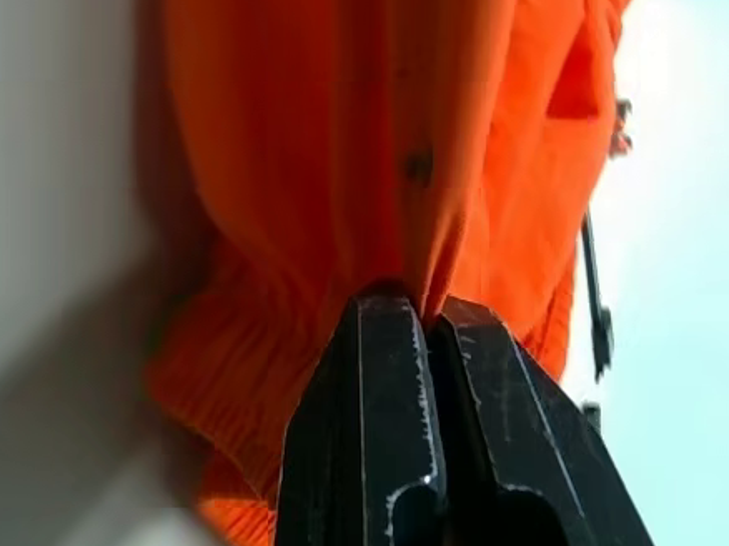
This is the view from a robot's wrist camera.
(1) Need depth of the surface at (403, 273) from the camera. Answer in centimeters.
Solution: 8.2
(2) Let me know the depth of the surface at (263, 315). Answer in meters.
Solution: 0.108
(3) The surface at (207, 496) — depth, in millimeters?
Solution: 119
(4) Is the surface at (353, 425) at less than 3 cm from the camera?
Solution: no
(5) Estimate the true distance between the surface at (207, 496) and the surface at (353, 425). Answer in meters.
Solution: 0.067
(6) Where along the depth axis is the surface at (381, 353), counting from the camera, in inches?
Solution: 2.8
